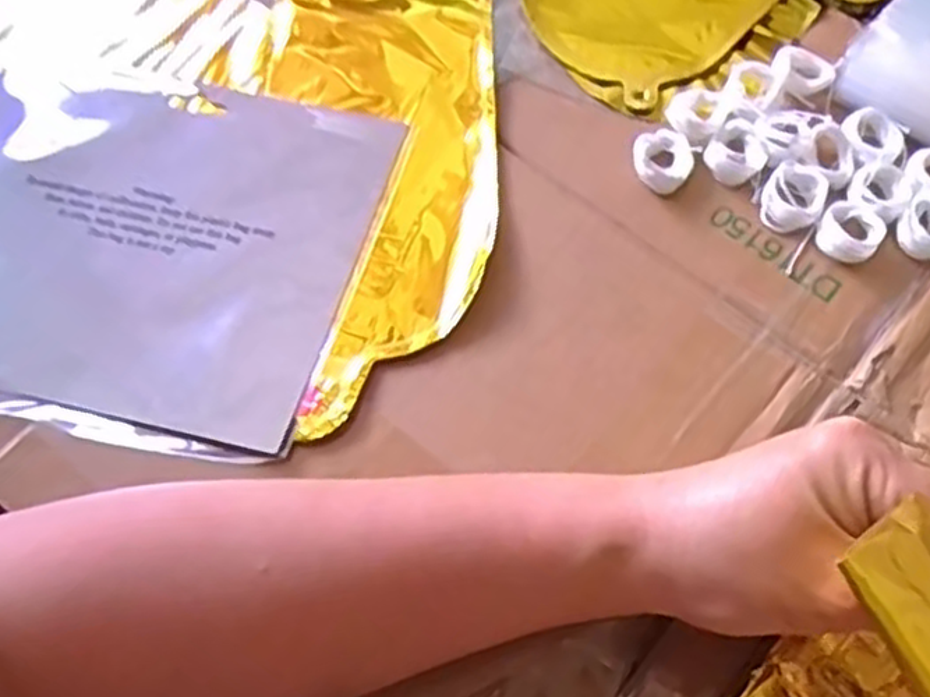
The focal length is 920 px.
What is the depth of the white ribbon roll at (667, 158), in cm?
40.5
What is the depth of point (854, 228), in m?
0.39
